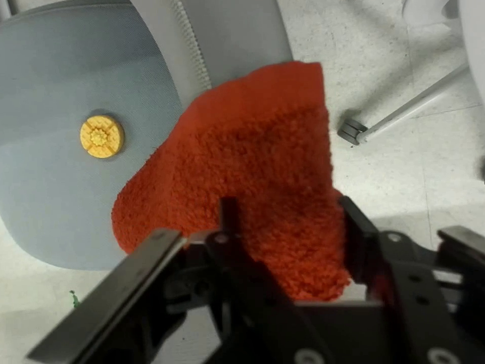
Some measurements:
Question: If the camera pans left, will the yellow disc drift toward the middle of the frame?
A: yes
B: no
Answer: A: yes

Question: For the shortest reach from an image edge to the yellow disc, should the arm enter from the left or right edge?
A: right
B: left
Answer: B: left

